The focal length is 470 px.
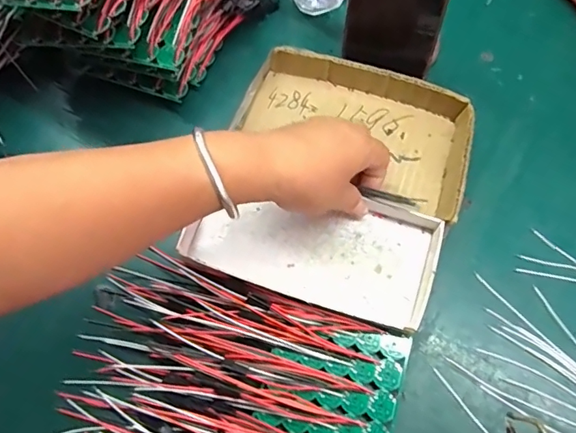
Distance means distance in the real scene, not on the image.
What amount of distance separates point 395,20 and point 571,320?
12.50 inches

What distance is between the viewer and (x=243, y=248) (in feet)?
1.233

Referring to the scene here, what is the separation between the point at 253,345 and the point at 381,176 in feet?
0.532

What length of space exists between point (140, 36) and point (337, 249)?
229 millimetres

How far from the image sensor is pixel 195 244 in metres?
0.381

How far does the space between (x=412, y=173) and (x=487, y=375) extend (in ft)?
0.556

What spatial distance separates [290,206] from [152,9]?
0.208 m

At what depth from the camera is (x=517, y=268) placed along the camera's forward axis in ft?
1.200

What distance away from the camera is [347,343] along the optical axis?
1.124 feet

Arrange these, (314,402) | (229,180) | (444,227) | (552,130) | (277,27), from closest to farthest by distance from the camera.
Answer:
(229,180) < (314,402) < (444,227) < (552,130) < (277,27)

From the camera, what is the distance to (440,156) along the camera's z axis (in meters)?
0.400

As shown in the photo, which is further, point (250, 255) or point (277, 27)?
point (277, 27)

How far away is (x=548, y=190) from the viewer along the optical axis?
1.291ft

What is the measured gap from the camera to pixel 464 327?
35.2 cm

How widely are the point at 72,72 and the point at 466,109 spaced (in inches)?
13.81

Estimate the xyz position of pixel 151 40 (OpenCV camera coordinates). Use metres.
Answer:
(-0.108, -0.139, 0.395)

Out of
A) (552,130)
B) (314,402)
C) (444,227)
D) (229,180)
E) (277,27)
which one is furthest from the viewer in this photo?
(277,27)

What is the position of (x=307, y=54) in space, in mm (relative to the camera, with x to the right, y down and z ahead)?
(18, -138, 419)

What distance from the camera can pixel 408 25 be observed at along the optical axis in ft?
1.559

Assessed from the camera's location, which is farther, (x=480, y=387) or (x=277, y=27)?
(x=277, y=27)

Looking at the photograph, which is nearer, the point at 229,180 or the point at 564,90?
the point at 229,180

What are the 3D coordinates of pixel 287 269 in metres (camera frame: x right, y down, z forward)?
(0.000, 0.042, 0.370)

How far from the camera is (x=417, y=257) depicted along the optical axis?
0.371 m
